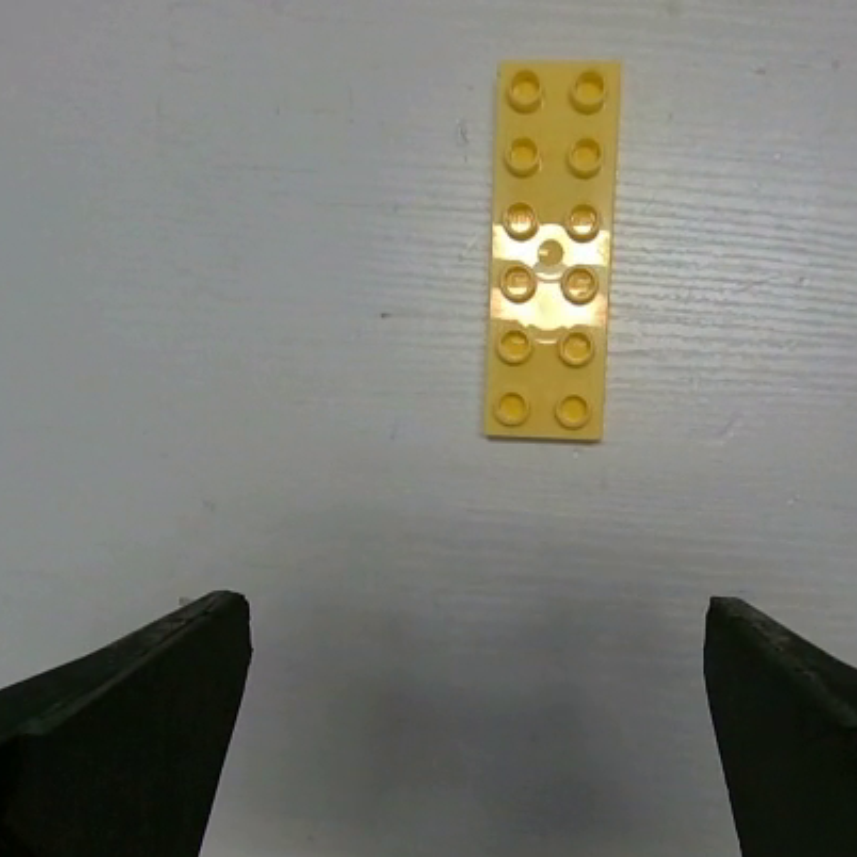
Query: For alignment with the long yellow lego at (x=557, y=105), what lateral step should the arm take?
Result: Right by 1.8 cm
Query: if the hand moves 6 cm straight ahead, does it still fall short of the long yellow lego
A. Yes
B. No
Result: A
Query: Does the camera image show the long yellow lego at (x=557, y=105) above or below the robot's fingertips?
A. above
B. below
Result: A
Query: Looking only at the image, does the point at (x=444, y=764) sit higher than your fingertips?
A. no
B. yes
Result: A
